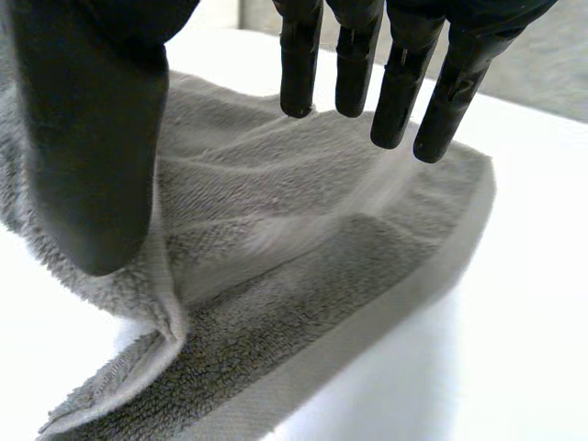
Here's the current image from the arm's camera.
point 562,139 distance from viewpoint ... 50.8 centimeters
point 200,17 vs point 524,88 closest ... Point 524,88
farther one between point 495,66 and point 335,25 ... Point 335,25
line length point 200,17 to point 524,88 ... 70.9 centimeters
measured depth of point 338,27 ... 78.3 centimeters
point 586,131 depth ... 53.5 centimeters
